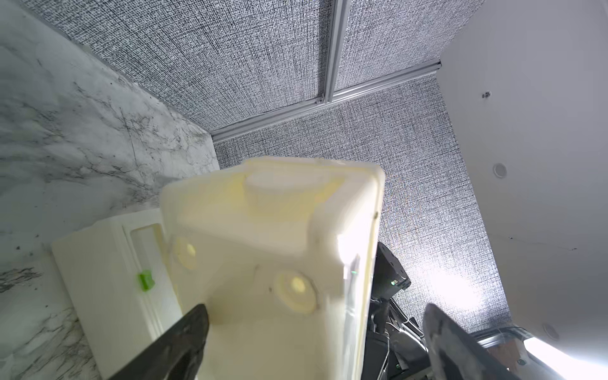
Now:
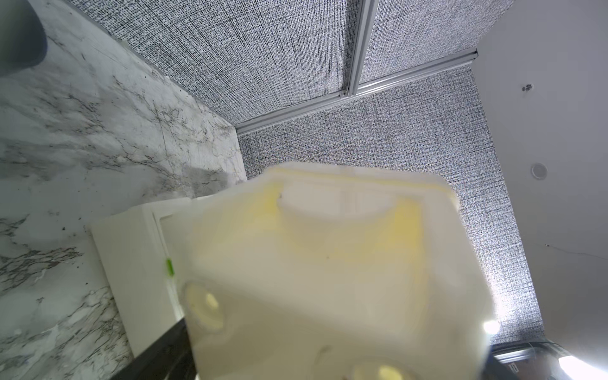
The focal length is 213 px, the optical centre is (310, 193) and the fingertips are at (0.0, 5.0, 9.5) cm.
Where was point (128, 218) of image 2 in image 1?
[94, 232]
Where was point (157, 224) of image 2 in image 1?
[127, 237]
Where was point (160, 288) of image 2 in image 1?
[131, 305]
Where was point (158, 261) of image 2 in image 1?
[129, 276]
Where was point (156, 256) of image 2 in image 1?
[126, 271]
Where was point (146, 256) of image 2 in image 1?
[115, 272]
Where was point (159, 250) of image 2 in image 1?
[130, 265]
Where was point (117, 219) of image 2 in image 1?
[81, 234]
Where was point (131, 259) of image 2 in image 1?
[99, 276]
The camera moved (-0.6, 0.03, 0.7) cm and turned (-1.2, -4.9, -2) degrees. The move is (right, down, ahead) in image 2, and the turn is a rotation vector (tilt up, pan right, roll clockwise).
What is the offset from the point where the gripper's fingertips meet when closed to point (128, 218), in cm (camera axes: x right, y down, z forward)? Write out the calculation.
Match in image 1: (94, 232)
Lens distortion: small
With the camera's turn undone = (94, 232) rotated by (1.2, 4.9, 2) degrees = (128, 218)
Shift in x = 128 - 128 = 0 px, too small to triangulate
Estimated depth ≈ 24.2 cm
Right of the camera ≈ -20.8 cm
Down from the camera ≈ 2.6 cm
Offset = (right, down, depth) - fingertips = (-20.8, 2.6, 24.2) - (0.0, 5.0, 9.5) = (-20.8, -2.4, 14.7) cm
Between the fingers? no
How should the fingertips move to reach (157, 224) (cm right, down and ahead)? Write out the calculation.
Match in image 1: (127, 237)
Lens distortion: small
With the camera's turn undone = (127, 237) rotated by (1.2, 4.9, 2) degrees = (156, 224)
Shift in x = 156 - 157 = -1 px, too small to triangulate
Estimated depth ≈ 25.5 cm
Right of the camera ≈ -18.4 cm
Down from the camera ≈ 3.4 cm
Offset = (right, down, depth) - fingertips = (-18.4, 3.4, 25.5) - (0.0, 5.0, 9.5) = (-18.4, -1.6, 16.0) cm
Between the fingers? no
